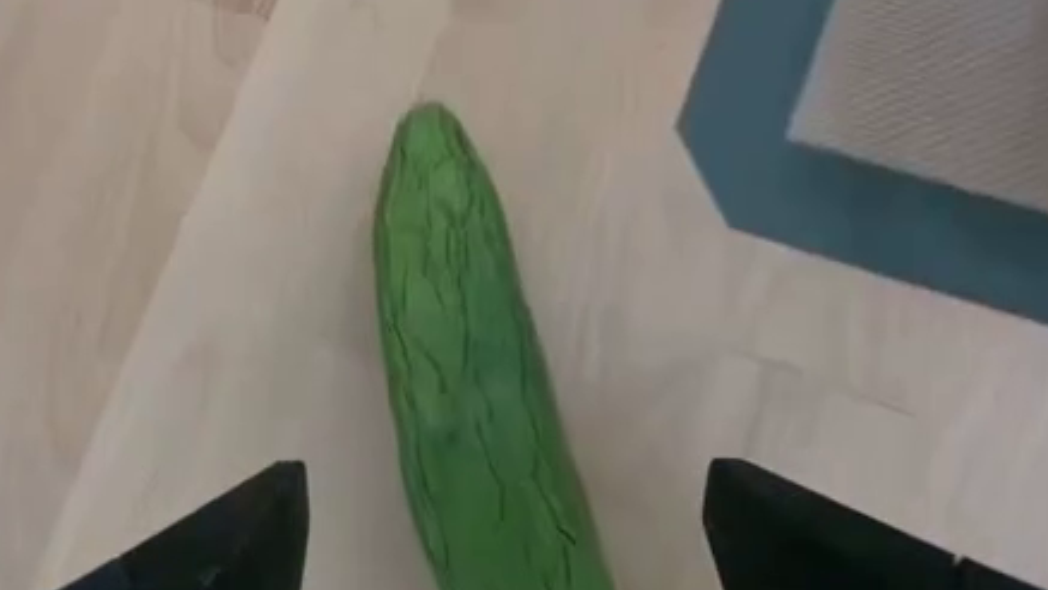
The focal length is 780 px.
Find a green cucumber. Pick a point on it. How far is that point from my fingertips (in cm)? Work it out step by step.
Where the fingertips would meet: at (505, 489), depth ≈ 10.9 cm
Green cucumber: at (497, 485), depth ≈ 15.1 cm
Forward = object depth − fingertip depth = 15.1 − 10.9 = 4.2 cm
Right of the fingertips ≈ 0.3 cm
Down from the fingertips ≈ 0.6 cm
Total distance = √(forward² + right² + down²) = √(4.2² + 0.3² + 0.6²) = 4.3 cm
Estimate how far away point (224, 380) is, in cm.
19.9
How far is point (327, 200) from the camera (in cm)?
20.2
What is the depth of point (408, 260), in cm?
16.3
